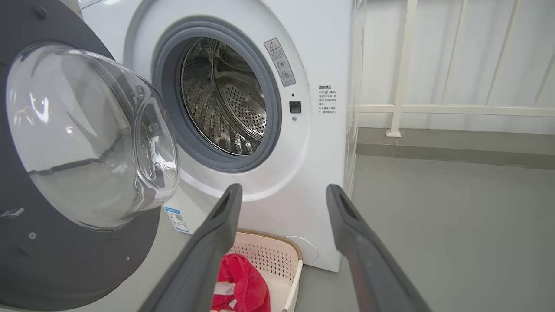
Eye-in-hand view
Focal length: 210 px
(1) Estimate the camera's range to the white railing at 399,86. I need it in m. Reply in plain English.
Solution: It's 1.093m away.
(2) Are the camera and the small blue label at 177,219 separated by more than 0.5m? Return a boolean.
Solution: True
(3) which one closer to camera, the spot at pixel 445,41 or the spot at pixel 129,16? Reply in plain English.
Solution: It's the spot at pixel 129,16.
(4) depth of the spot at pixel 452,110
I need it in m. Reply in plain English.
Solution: That's 1.066m.
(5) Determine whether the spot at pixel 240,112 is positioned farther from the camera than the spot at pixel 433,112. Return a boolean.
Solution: False
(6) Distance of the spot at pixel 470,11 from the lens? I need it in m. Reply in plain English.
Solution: Around 0.910m.
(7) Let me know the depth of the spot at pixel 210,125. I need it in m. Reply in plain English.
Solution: About 0.800m.
